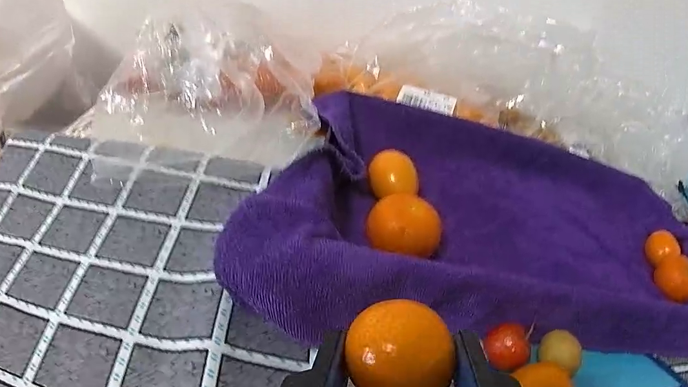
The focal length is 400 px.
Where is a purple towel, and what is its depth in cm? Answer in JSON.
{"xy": [543, 230], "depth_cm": 28.6}
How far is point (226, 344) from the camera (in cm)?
14.9
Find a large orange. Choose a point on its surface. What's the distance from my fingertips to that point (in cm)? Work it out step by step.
Where the fingertips would meet: at (399, 343), depth ~ 13.1 cm
Large orange: at (393, 172), depth ~ 24.4 cm
Forward = object depth - fingertip depth = 24.4 - 13.1 = 11.3 cm
Right of the fingertips ~ -0.4 cm
Down from the fingertips ~ -7.7 cm
Straight-line distance = sqrt(forward**2 + right**2 + down**2) = sqrt(11.3**2 + (-0.4)**2 + (-7.7)**2) = 13.7 cm
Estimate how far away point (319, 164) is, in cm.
20.8
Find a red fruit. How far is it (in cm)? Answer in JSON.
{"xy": [508, 349], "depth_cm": 17.3}
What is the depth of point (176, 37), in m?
0.264
